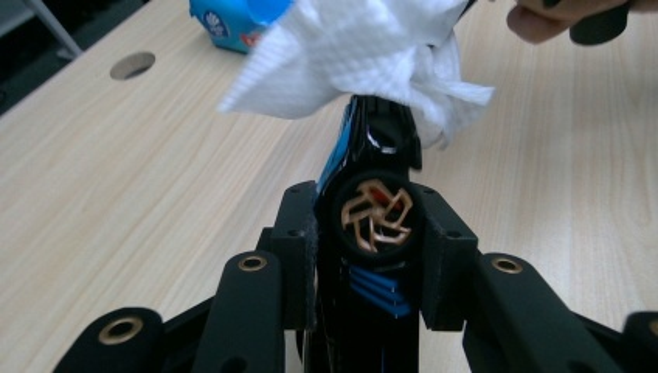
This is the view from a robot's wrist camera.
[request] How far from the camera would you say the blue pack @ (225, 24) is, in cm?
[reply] 31 cm
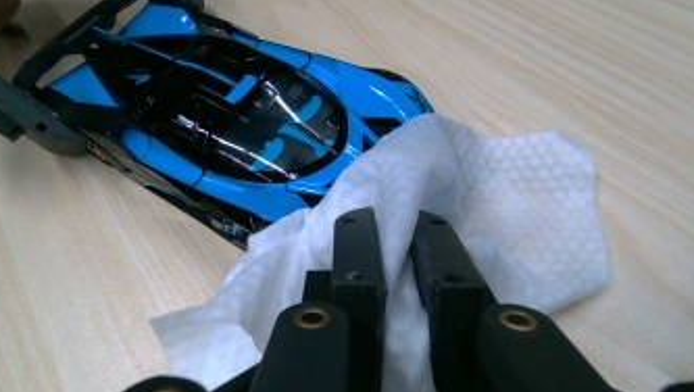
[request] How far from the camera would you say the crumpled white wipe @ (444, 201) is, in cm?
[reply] 11 cm
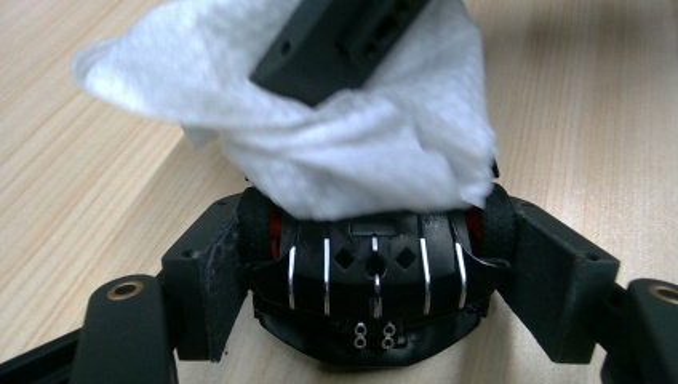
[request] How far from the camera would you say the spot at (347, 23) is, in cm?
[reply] 7 cm
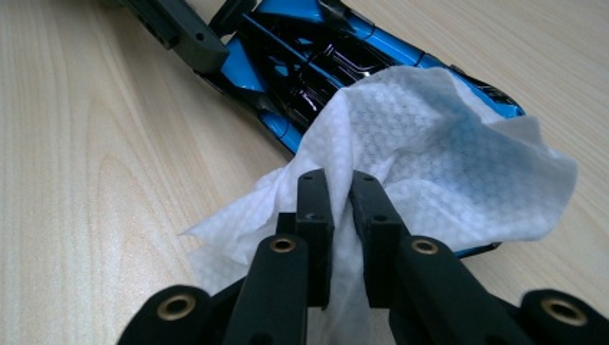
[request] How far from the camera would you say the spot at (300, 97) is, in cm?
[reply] 14 cm
